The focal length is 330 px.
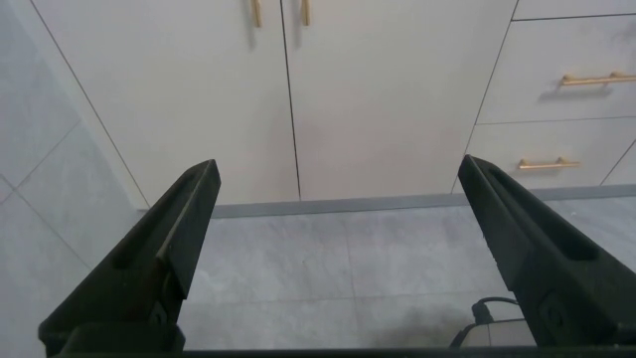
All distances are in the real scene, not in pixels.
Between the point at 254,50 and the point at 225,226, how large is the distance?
566 mm

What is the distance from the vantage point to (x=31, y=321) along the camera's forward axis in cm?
50.6

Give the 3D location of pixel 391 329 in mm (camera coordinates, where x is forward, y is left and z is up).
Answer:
(770, -174, -356)

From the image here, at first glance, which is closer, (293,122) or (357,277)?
(293,122)

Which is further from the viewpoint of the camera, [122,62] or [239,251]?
[239,251]

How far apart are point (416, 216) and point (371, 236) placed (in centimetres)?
16.4

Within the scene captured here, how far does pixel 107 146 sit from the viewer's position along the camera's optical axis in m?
0.714

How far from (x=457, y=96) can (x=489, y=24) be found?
0.497 feet

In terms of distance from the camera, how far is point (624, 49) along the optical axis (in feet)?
2.141

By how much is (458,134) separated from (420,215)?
0.315 m

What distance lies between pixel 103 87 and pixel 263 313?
614mm

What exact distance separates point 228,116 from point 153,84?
15.4 cm

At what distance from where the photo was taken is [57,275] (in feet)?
1.859

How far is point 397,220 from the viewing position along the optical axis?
991 mm

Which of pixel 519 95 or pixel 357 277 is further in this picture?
pixel 357 277

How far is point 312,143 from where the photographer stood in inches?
29.95

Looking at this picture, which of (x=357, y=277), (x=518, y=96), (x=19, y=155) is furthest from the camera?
(x=357, y=277)

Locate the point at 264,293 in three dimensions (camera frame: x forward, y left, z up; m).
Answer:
(0.837, 0.141, -0.292)

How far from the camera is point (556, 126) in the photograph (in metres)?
0.780

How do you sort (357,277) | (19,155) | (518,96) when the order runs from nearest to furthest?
(19,155)
(518,96)
(357,277)

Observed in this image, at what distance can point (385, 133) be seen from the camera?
754mm

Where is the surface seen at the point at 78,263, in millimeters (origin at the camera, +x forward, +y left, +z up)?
(622, 474, -160)

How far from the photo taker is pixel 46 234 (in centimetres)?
55.0
